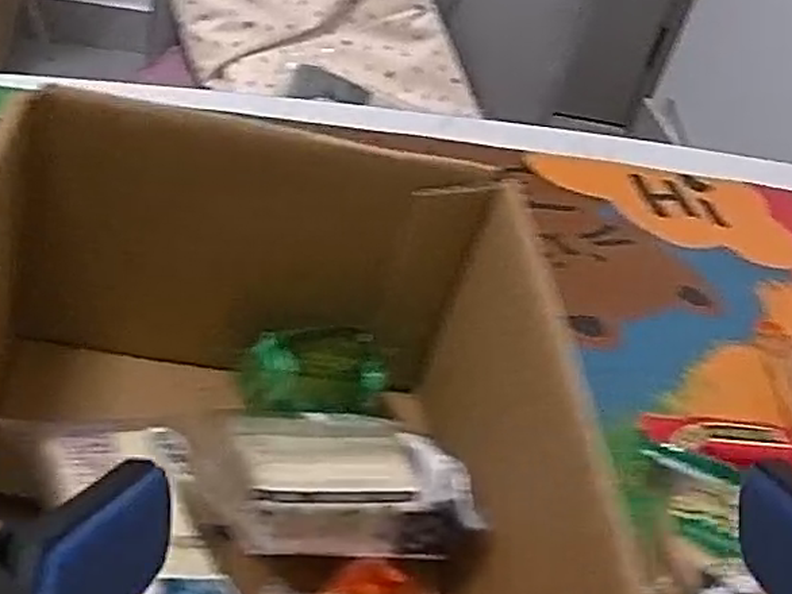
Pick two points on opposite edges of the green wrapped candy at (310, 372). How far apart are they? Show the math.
True size ≈ 4.6 cm
Edges: (238, 372), (389, 372)
Size in pixels = 389 − 238 = 151 px
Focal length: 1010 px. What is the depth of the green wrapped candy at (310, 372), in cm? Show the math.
Distance = focal length × true size ÷ size in pixels = 1010 × 4.6 ÷ 151 = 30.8 cm
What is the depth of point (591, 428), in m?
0.228
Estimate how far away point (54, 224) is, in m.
0.292
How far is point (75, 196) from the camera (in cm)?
28.8
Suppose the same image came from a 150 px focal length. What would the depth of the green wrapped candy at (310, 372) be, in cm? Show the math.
Distance = focal length × true size ÷ size in pixels = 150 × 4.6 ÷ 151 = 4.6 cm
